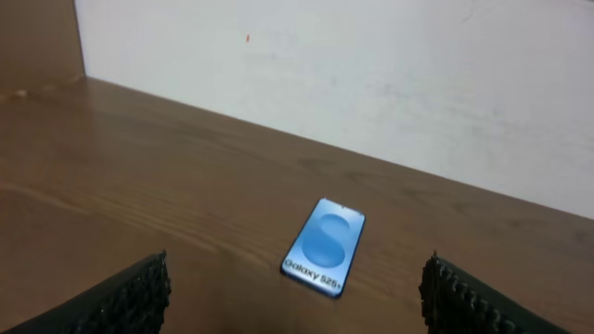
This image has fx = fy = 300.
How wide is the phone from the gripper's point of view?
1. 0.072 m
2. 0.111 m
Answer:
1.
